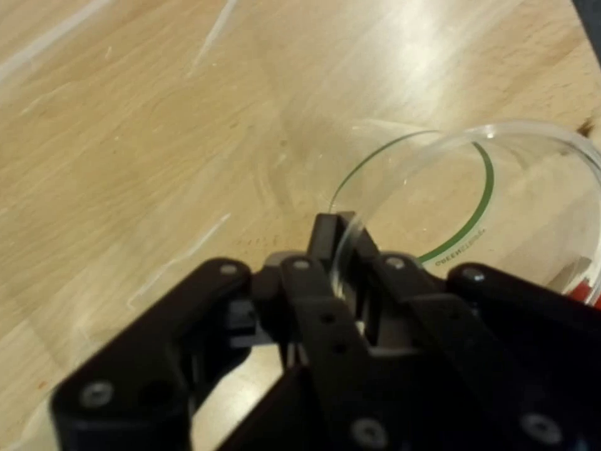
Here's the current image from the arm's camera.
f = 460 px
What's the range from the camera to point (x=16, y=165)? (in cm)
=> 23.9
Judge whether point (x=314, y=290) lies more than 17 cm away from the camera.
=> no
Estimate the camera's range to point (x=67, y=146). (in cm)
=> 24.3
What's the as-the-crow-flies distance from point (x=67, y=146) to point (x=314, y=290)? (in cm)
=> 19.2
